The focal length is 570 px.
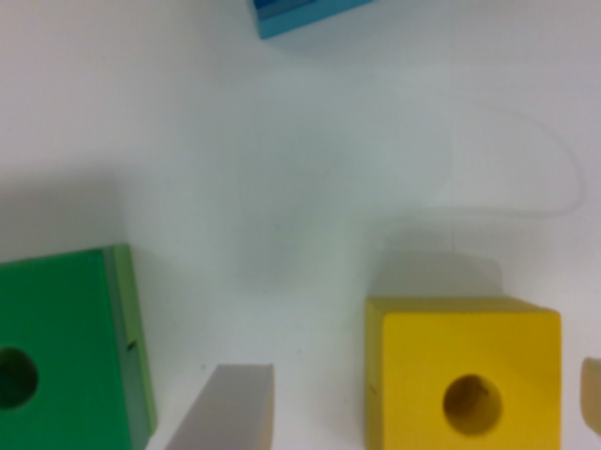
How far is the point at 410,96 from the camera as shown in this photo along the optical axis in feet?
0.615

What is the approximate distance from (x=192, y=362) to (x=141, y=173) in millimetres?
63

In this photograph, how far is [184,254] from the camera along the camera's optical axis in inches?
7.29

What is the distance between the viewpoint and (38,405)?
15.6 cm

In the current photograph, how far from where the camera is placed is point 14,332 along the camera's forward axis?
0.156 meters

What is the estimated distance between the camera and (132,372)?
0.546 ft

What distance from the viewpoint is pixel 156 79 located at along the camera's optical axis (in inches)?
7.27

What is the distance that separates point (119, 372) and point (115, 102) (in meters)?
0.084

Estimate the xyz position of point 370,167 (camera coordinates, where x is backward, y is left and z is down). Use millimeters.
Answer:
(-187, -22, -18)

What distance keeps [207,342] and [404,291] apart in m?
0.066

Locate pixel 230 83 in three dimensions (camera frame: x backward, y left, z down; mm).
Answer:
(-185, 23, -45)

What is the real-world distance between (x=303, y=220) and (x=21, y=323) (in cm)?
8.6

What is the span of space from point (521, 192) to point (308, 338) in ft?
0.276

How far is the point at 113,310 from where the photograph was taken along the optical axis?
159 mm

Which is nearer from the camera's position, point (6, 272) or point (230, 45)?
point (6, 272)

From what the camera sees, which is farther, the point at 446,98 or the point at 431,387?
the point at 446,98

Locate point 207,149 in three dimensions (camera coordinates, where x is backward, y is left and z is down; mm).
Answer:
(-185, 30, -24)

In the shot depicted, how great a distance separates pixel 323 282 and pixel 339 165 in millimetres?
38

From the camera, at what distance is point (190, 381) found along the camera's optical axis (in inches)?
7.31

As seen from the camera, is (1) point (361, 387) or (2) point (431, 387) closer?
(2) point (431, 387)

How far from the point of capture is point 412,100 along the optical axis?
188 mm
